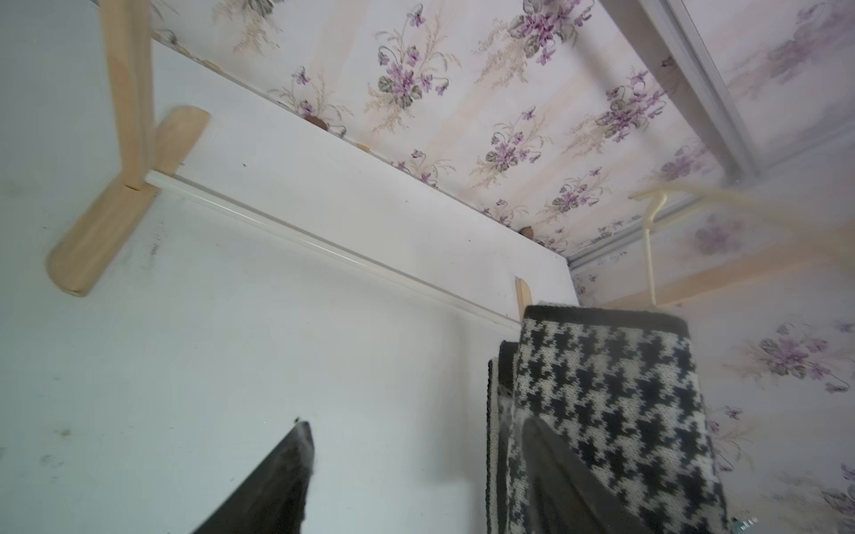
Estimate the distance from the fingertips to the scarf at pixel (602, 380). No need to be exact. Answer: About 203 mm straight-line.
